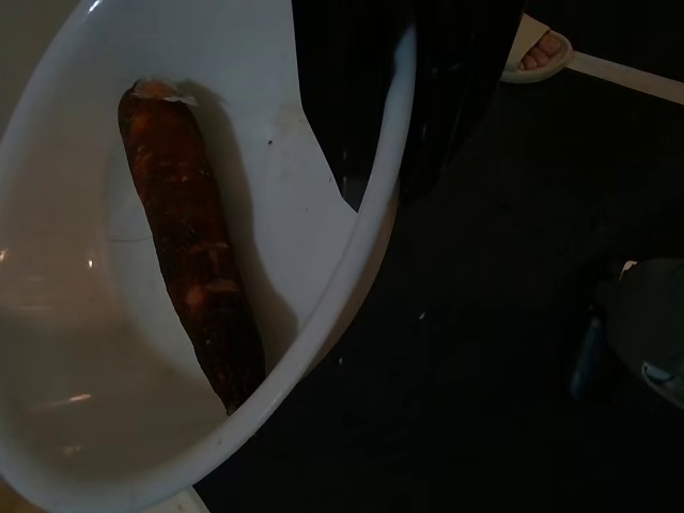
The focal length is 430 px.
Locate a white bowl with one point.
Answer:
(321, 299)

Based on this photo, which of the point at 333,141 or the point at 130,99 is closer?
the point at 333,141

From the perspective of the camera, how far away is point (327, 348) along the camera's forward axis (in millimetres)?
77

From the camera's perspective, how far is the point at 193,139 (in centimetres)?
14.5

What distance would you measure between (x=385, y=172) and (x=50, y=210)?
0.548 feet

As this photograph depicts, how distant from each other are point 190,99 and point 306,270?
0.084m

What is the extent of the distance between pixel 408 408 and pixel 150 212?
1.275ft

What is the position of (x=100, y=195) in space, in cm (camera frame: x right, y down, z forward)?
(-10.4, -3.0, 18.1)

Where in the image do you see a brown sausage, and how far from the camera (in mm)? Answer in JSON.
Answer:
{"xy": [192, 246], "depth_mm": 127}

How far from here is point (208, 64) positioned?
15.2 centimetres

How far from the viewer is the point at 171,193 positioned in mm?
132

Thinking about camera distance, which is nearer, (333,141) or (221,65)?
(333,141)

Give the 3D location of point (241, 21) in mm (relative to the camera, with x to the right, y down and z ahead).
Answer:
(-34, -81, 140)

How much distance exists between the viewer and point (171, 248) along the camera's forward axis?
0.419 ft

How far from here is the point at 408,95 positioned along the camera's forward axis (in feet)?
0.213

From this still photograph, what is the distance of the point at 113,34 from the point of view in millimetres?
161

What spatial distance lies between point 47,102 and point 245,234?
10.7cm

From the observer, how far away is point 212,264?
0.409 ft

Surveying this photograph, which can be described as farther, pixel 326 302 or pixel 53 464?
pixel 53 464
